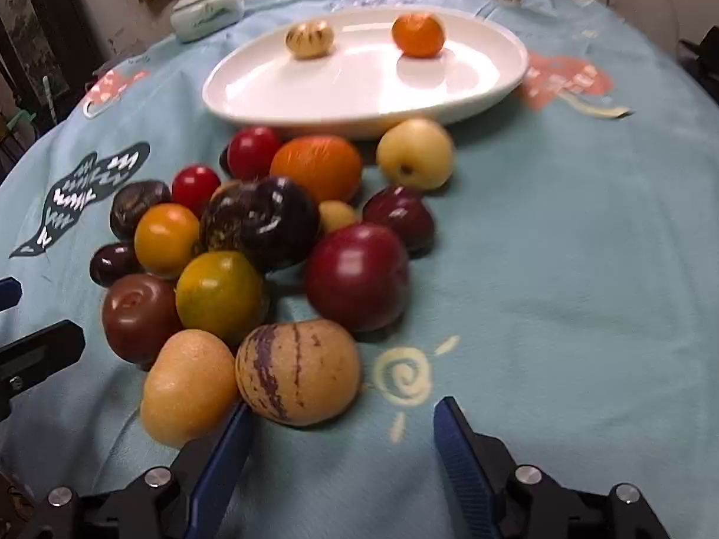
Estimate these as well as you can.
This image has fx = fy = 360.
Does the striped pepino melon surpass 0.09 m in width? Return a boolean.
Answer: False
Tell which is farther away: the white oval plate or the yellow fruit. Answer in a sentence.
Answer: Of the white oval plate and the yellow fruit, the one with the larger depth is the white oval plate.
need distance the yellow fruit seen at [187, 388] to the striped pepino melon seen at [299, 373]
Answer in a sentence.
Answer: The actual distance between the yellow fruit and the striped pepino melon is close to 0.036 m.
